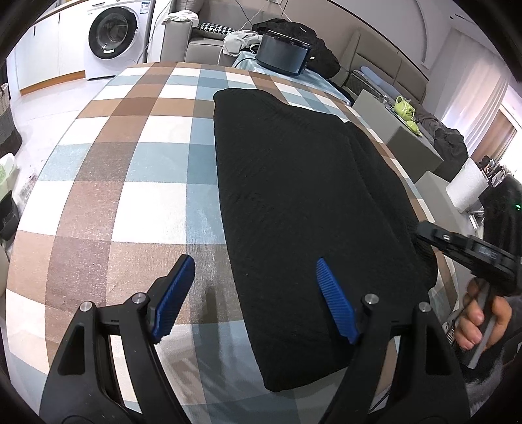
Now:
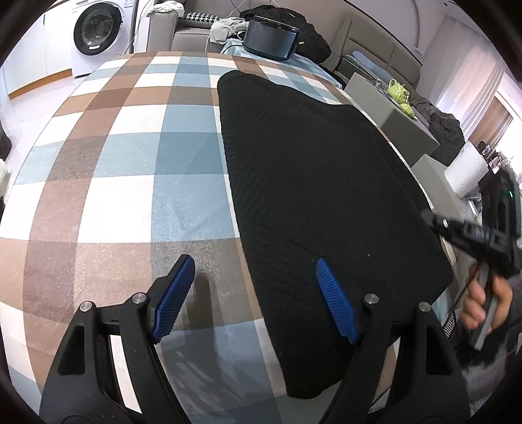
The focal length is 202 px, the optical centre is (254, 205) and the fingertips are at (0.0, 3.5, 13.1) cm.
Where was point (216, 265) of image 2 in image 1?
[229, 268]
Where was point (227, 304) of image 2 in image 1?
[232, 305]
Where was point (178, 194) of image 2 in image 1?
[209, 202]
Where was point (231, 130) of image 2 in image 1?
[243, 146]
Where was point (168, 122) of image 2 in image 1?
[195, 135]
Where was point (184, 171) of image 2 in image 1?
[213, 181]
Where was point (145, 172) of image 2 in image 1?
[176, 180]
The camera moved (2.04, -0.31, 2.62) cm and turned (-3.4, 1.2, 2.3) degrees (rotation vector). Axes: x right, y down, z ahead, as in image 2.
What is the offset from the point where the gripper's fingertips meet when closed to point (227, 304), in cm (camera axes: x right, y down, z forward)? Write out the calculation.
Match in image 1: (232, 305)
Lens distortion: too large to triangulate
Estimated depth: about 14.2 cm
Right of the camera: about -2.1 cm
Down from the camera: about 7.7 cm
From the fingertips = (right, down, depth) - fingertips = (-2.1, 7.7, 14.2) - (0.0, 3.5, 13.1) = (-2.1, 4.2, 1.1) cm
Between the fingers? no
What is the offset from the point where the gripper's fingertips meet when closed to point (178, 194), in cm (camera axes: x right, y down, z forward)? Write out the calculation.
Match in image 1: (209, 202)
Lens distortion: too large to triangulate
Estimated depth: about 18.5 cm
Right of the camera: about -7.3 cm
Down from the camera: about -1.1 cm
From the fingertips = (right, down, depth) - fingertips = (-7.3, -1.1, 18.5) - (0.0, 3.5, 13.1) = (-7.3, -4.6, 5.4) cm
Between the fingers? no
